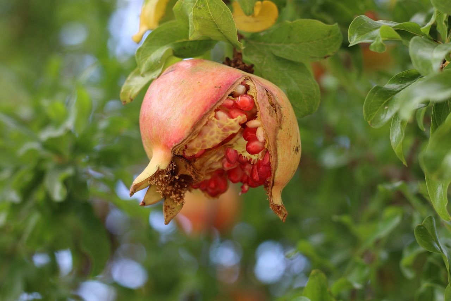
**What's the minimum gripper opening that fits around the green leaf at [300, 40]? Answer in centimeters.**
It's about 2.3 cm across.

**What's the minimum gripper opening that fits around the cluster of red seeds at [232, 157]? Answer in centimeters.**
It's about 3.7 cm across.

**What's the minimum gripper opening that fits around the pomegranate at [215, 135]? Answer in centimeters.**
It's about 7.6 cm across.

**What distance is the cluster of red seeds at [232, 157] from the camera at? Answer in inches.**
It's 12.6 in away.

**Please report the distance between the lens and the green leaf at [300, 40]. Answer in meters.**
Close to 0.346 m.

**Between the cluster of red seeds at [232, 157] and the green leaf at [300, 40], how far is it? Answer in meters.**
That's roughly 0.078 m.

